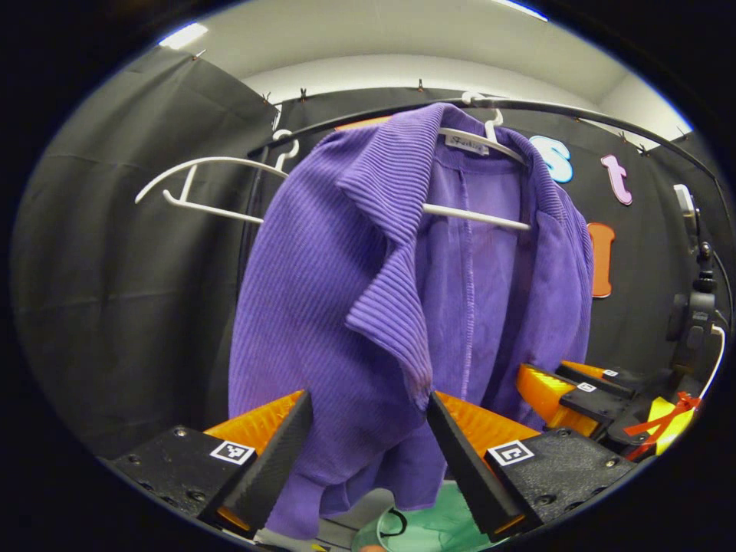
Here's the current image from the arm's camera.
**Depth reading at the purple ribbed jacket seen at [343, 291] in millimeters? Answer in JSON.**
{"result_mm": 136}

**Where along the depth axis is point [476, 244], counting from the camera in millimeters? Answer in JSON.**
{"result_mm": 200}

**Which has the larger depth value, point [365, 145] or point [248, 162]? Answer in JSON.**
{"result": "point [248, 162]"}

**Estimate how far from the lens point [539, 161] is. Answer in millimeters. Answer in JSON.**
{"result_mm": 174}

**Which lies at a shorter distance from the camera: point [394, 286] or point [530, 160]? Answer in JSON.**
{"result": "point [394, 286]"}

